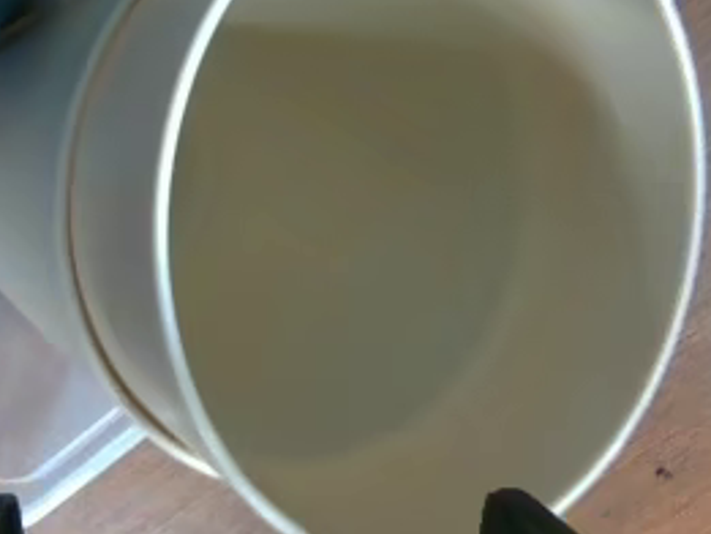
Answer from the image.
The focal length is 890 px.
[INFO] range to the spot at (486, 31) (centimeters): 15
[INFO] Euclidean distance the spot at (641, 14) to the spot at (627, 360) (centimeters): 5
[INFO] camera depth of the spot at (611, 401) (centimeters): 13
